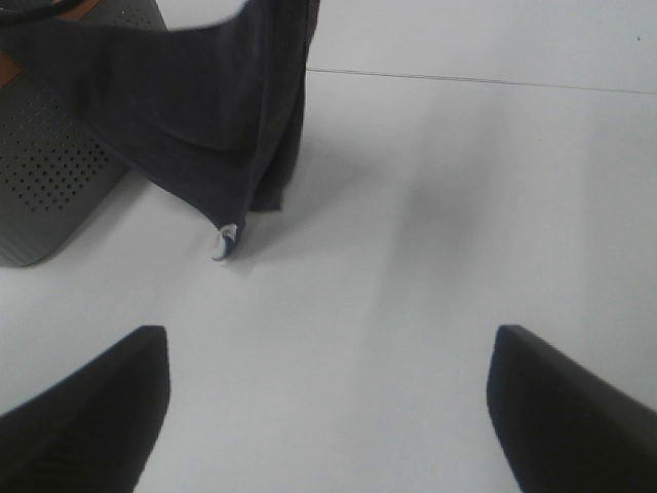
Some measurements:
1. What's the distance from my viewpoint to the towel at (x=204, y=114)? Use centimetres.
Approximately 45.9 centimetres.
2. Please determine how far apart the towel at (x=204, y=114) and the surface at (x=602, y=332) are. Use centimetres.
roughly 36.8 centimetres
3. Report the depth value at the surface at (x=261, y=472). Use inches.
14.7 inches.
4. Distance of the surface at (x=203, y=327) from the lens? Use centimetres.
Estimated at 46.1 centimetres.
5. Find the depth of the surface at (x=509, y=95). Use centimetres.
Approximately 56.9 centimetres.
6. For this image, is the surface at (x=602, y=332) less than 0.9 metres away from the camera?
yep
